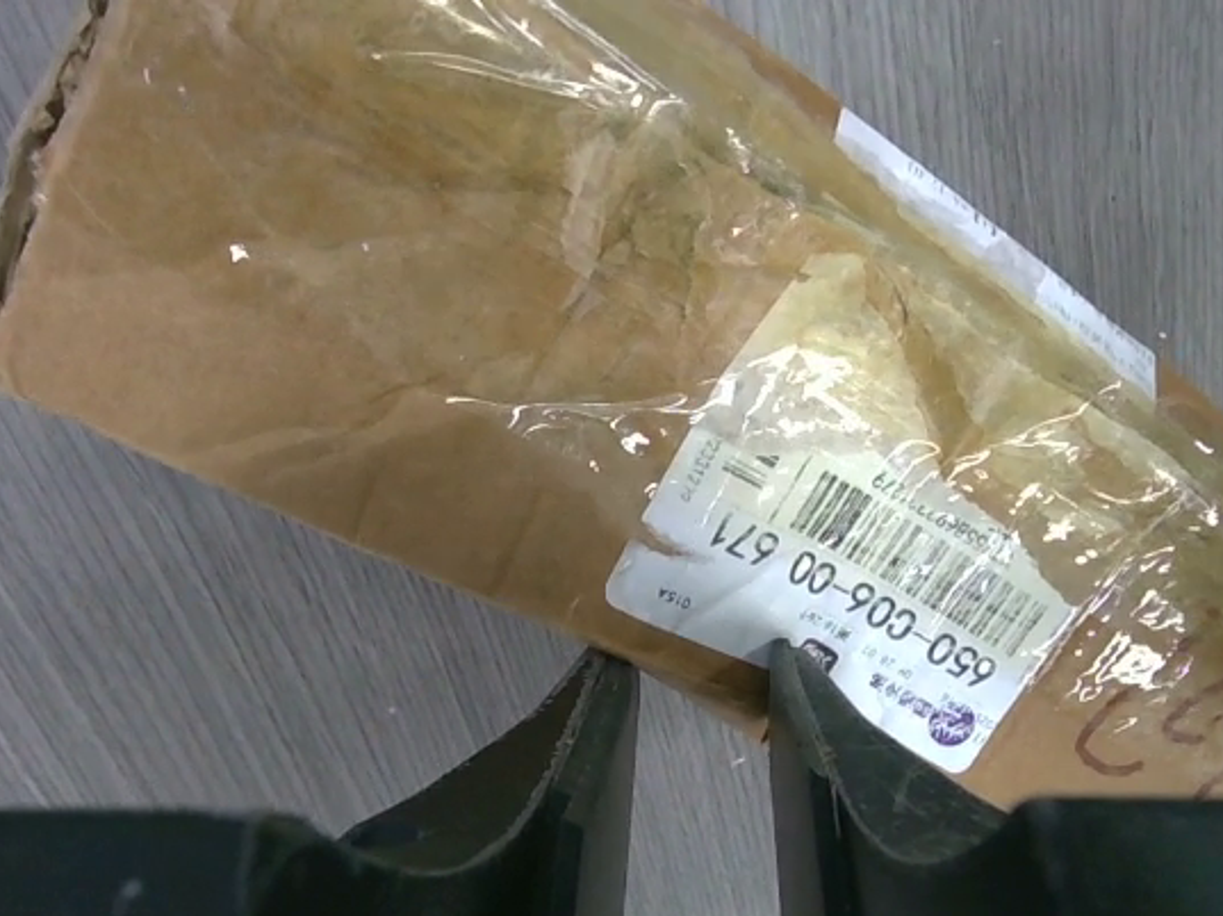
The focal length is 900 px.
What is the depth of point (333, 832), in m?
0.216
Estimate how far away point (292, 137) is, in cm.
11.0
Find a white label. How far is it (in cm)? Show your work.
Pixel: (889, 165)
Edge pixels: (839, 126), (1155, 380)
Span in the image = sqrt((1155 - 839)**2 + (380 - 126)**2) = 405 px
Physical span ~ 6.7 cm
Distance = focal length * physical span / span in the image = 900 * 6.7 / 405 = 14.9 cm
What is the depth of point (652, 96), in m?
0.119
